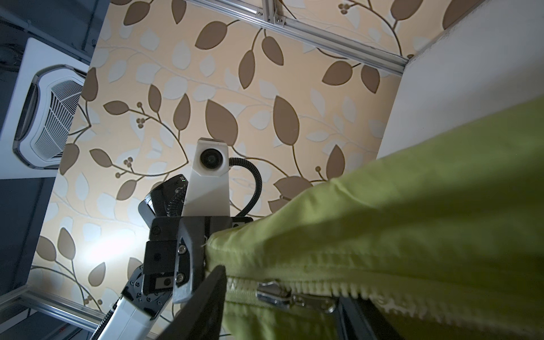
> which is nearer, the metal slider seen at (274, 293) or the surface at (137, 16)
The metal slider seen at (274, 293), by the look of it.
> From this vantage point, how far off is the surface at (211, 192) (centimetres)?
Looks like 20.2 cm.
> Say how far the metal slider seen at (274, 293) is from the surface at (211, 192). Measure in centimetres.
Estimated: 13.7 cm.
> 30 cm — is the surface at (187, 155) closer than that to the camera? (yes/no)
No.
